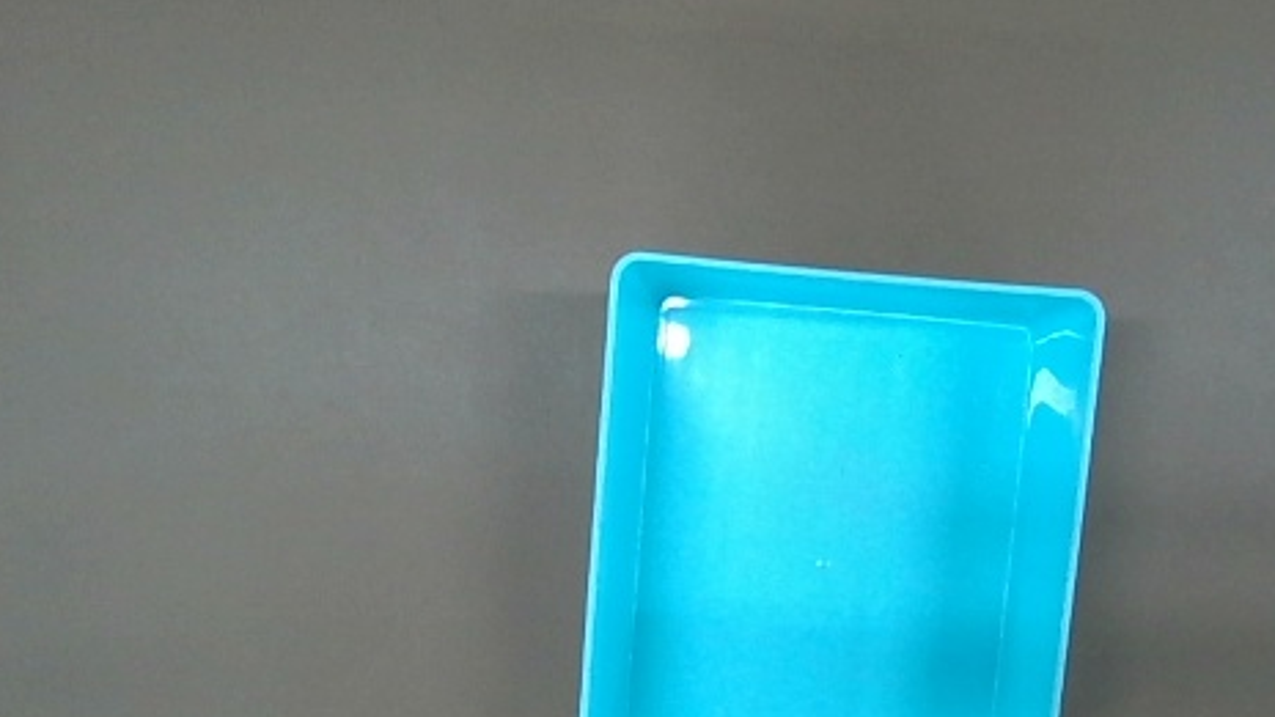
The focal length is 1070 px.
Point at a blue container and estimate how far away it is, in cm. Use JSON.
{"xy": [842, 476], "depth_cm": 62.7}
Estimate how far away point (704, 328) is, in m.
0.618
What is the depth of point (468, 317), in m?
0.618
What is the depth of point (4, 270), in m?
0.614
